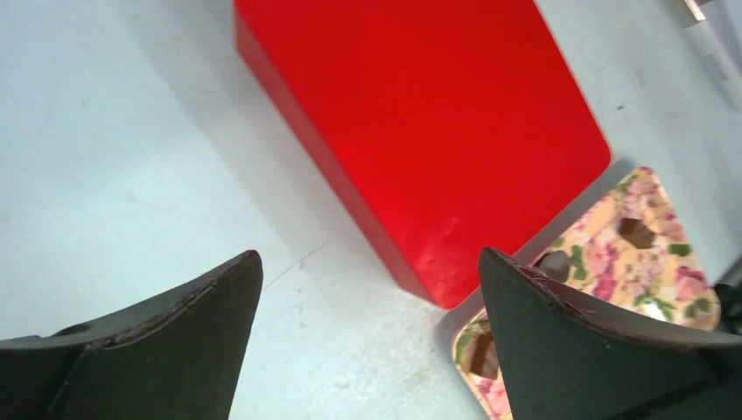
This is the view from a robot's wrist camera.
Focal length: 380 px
Relative to the jaws, the side-to-side position of the red box at x=423, y=91 is 0.04 m to the right.
The remaining forward travel before the fingers are even with the red box at x=423, y=91 is 0.14 m.
